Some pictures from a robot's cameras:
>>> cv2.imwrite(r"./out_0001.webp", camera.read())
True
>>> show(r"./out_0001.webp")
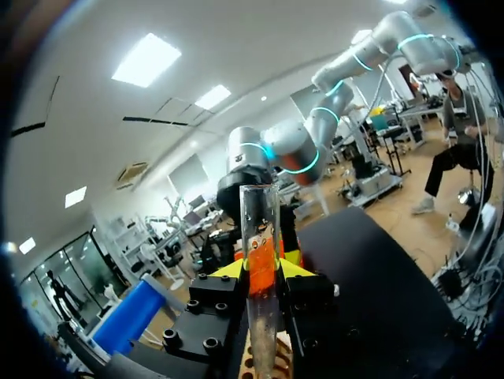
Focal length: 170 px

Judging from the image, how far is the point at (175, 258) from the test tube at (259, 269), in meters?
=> 2.60 m
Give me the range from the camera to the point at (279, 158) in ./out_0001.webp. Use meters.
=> 0.37 m
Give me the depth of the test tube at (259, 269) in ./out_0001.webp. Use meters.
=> 0.10 m
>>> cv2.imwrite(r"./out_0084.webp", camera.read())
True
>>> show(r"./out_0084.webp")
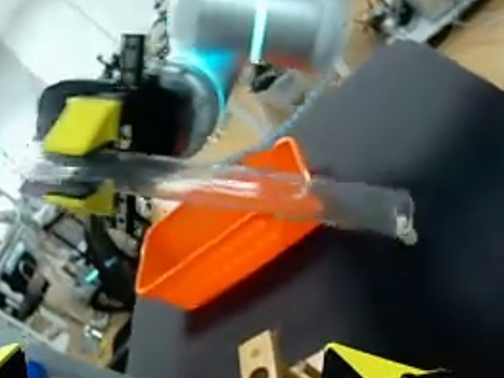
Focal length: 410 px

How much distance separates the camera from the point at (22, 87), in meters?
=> 5.00 m
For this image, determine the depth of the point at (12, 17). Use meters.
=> 4.42 m
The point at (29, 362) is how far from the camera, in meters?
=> 0.32 m
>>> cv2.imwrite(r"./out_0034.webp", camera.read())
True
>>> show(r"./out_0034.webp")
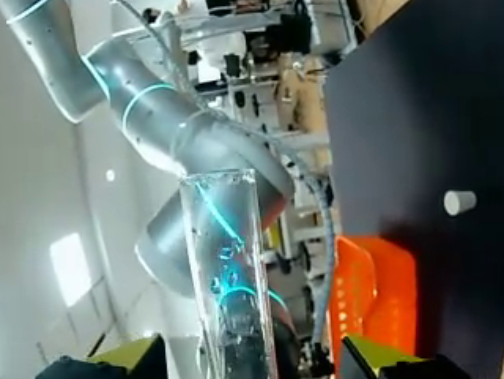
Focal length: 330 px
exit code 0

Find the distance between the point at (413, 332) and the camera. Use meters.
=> 0.38 m
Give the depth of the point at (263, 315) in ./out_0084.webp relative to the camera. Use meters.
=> 0.50 m
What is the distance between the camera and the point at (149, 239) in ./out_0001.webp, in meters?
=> 4.14 m
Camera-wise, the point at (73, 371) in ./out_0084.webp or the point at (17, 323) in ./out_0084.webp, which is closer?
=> The point at (73, 371) in ./out_0084.webp
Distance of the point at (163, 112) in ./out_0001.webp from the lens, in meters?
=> 2.10 m
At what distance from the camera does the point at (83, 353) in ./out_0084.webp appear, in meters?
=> 2.44 m
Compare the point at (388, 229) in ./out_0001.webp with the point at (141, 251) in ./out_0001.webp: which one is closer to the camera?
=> The point at (388, 229) in ./out_0001.webp
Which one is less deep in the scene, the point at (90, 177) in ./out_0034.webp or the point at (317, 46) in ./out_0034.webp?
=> The point at (317, 46) in ./out_0034.webp
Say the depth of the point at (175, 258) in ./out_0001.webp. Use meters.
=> 2.19 m
